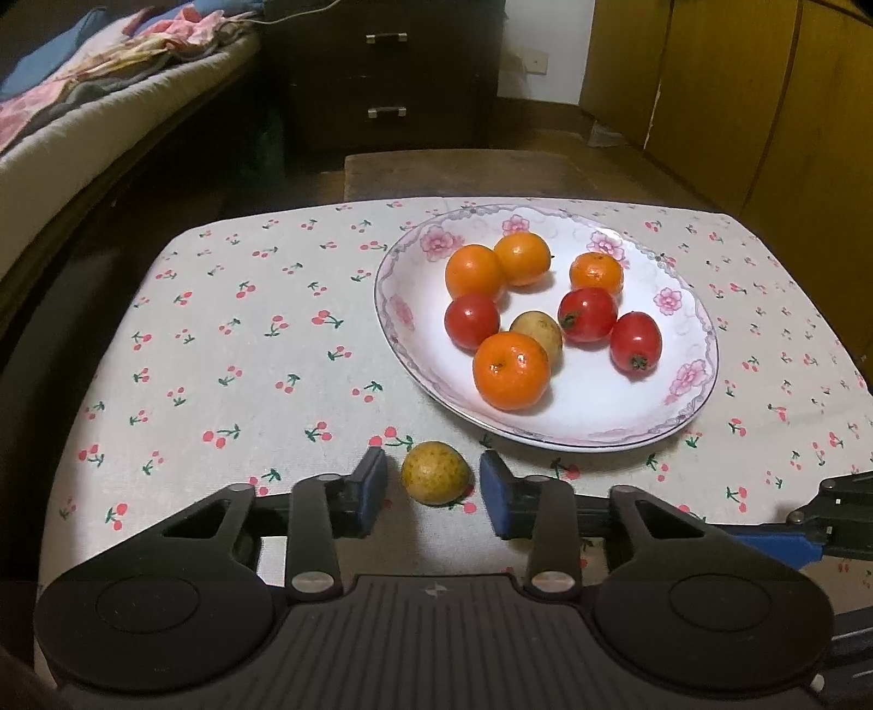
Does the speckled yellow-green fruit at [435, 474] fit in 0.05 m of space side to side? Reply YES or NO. YES
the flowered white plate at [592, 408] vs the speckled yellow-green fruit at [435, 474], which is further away The flowered white plate
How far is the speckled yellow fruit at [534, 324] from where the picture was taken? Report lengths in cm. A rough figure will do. 18 cm
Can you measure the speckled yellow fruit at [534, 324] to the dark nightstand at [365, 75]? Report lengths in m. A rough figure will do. 0.90 m
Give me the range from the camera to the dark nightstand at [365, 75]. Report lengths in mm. 760 mm
